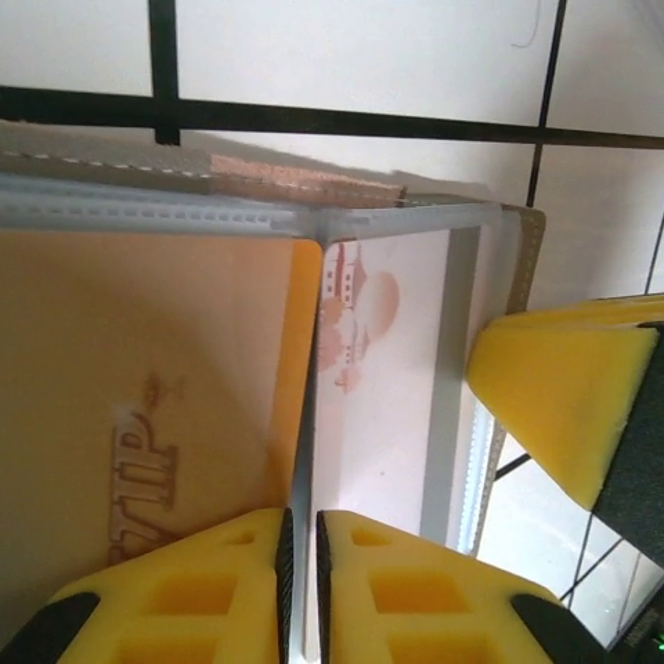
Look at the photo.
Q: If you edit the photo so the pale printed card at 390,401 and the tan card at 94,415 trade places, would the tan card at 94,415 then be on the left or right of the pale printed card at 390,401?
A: right
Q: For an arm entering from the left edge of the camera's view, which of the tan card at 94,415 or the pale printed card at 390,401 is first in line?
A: the tan card
